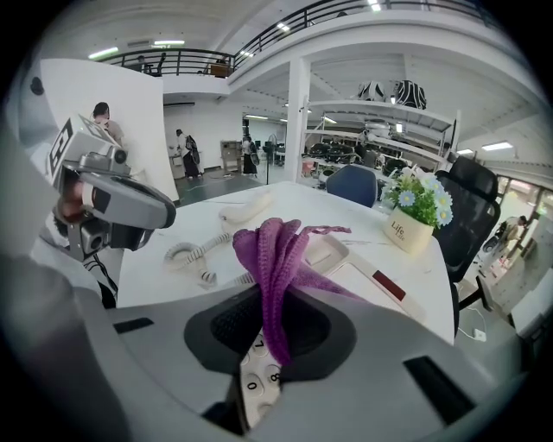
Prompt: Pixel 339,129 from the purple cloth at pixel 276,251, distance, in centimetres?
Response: 621.2 cm.

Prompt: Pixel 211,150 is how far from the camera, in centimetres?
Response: 404.8 cm.

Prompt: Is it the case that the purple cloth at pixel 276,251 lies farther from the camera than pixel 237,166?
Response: No.

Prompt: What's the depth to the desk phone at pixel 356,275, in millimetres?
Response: 116 mm.

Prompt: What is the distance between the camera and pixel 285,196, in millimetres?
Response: 486 mm.

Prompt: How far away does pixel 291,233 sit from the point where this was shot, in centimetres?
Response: 10.3 cm.

